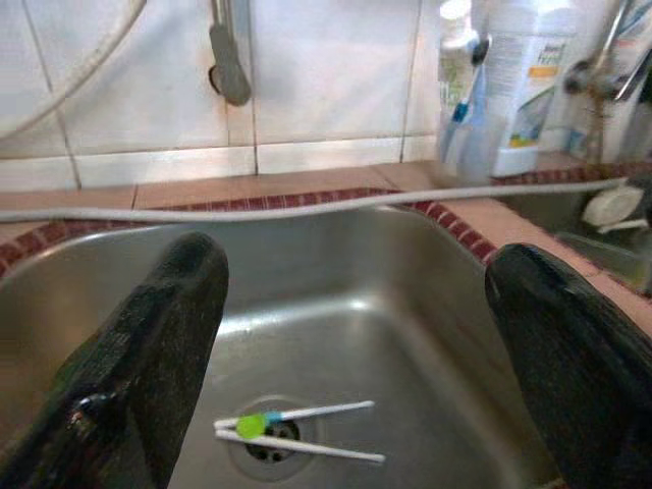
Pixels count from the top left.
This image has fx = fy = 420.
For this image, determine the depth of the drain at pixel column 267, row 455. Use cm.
36.9 centimetres
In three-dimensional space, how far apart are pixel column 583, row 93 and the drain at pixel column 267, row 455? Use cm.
60.6 centimetres
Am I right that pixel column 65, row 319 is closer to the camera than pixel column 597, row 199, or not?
yes
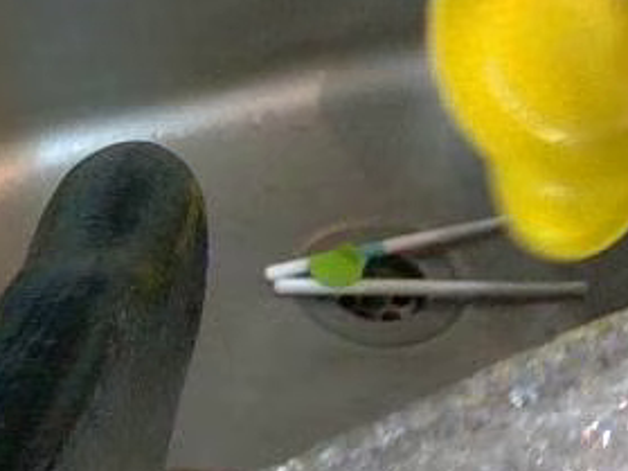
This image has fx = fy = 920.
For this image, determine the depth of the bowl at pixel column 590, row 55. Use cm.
28.9 centimetres
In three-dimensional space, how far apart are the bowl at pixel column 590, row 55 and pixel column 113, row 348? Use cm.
25.2 centimetres
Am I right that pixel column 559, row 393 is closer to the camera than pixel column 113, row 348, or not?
no
